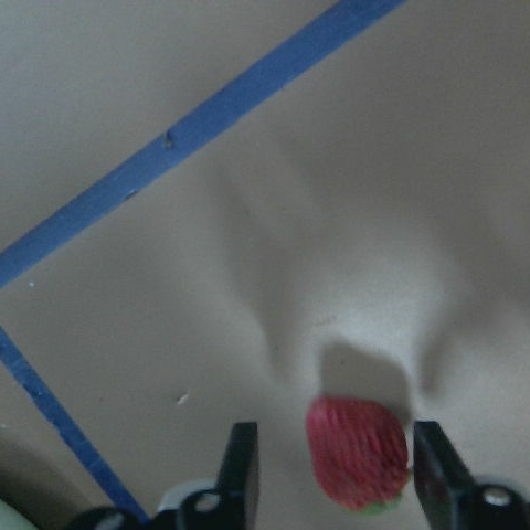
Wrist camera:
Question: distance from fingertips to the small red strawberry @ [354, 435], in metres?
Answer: About 0.008 metres straight-line.

